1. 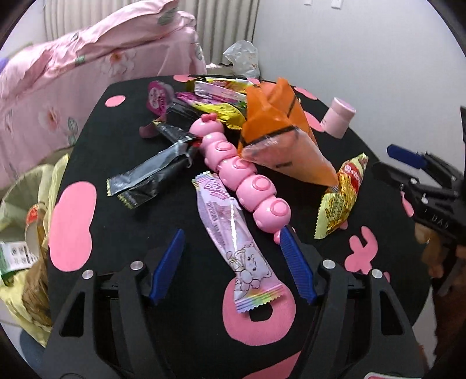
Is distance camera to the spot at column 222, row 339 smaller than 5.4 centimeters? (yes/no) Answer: No.
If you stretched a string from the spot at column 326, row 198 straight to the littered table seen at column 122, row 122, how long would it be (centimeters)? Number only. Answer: 26.2
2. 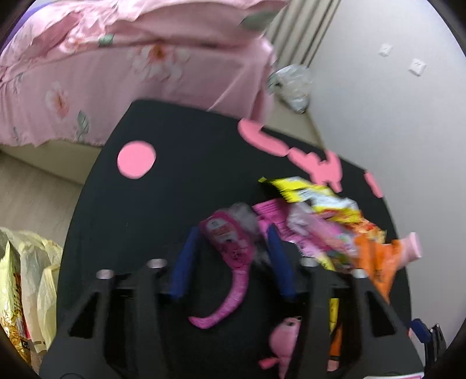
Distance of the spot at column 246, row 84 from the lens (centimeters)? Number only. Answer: 26.5
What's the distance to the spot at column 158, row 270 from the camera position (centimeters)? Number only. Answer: 7.0
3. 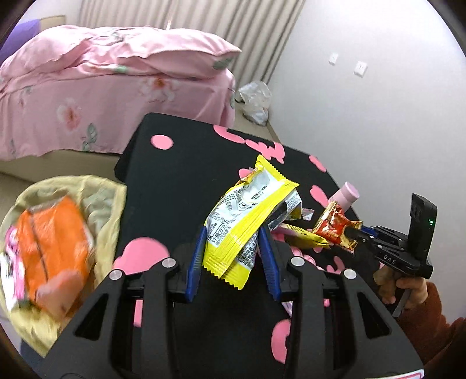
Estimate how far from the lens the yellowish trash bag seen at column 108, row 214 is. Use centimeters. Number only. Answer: 17.2
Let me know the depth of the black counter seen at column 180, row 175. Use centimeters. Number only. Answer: 25.4
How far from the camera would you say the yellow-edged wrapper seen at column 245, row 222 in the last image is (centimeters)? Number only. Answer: 11.1
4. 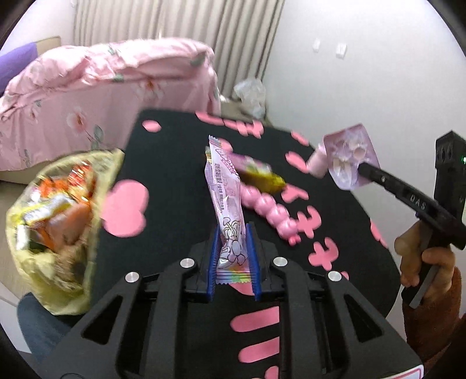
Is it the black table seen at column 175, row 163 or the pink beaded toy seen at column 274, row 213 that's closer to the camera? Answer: pink beaded toy
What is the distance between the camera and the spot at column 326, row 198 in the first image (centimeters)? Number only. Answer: 14.6
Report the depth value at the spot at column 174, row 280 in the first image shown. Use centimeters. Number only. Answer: 10.8
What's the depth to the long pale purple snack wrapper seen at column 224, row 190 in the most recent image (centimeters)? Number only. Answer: 13.0
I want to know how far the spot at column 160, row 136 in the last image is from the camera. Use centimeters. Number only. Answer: 33.9
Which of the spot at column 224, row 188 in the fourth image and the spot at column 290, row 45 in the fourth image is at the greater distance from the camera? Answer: spot at column 290, row 45 in the fourth image
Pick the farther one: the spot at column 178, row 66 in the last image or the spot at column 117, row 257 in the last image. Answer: spot at column 178, row 66 in the last image
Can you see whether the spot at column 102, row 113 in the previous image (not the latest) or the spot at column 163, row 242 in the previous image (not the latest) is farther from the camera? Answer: spot at column 102, row 113 in the previous image (not the latest)
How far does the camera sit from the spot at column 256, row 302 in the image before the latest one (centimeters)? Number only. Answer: 16.4
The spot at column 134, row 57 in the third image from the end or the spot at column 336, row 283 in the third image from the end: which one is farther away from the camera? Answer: spot at column 134, row 57 in the third image from the end
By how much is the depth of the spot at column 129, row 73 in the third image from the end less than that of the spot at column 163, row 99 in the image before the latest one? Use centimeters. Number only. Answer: 16.2
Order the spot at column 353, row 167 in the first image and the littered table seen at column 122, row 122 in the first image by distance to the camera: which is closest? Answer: spot at column 353, row 167 in the first image
